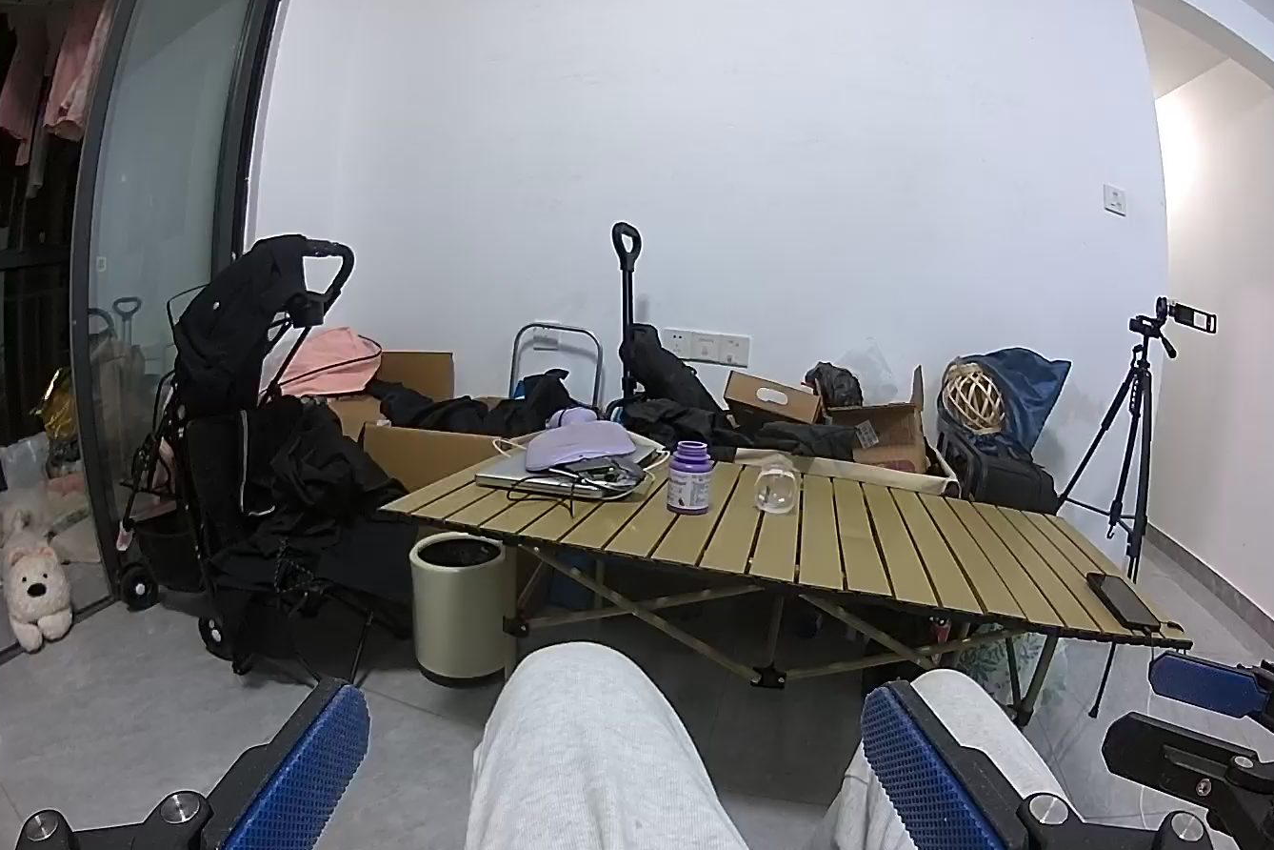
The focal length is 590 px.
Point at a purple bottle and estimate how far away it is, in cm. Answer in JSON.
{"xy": [688, 494], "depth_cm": 82.8}
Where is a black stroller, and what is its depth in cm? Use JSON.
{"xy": [260, 519], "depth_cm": 108.4}
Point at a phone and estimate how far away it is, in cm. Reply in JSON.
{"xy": [1111, 588], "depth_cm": 58.9}
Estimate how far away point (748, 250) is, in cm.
149.4
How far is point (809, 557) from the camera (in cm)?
71.3
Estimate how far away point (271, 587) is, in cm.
97.6
